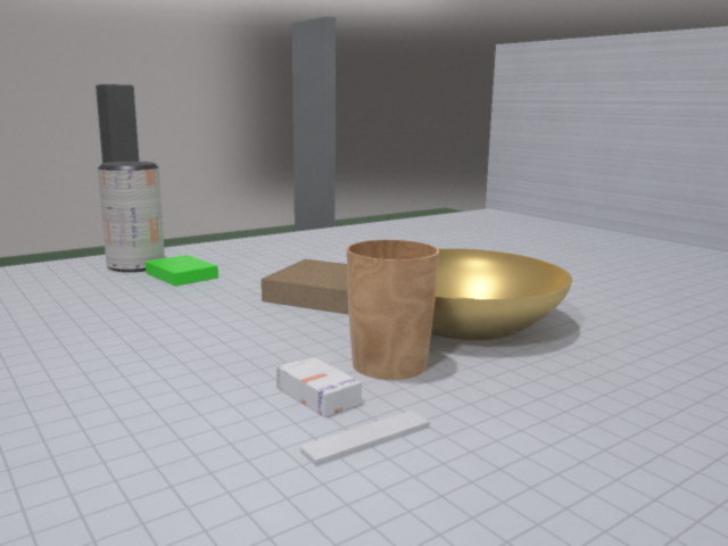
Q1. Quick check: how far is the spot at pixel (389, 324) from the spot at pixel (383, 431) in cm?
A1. 8.9 centimeters.

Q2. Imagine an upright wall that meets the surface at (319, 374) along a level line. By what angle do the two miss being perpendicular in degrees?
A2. 0°.

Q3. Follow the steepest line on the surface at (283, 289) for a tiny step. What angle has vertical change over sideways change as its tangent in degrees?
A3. 90°.

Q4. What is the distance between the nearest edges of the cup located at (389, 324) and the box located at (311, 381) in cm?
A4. 3.0 centimeters.

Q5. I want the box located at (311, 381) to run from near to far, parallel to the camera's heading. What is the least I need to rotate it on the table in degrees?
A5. 40°.

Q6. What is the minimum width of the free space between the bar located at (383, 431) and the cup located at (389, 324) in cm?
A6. 5.5 centimeters.

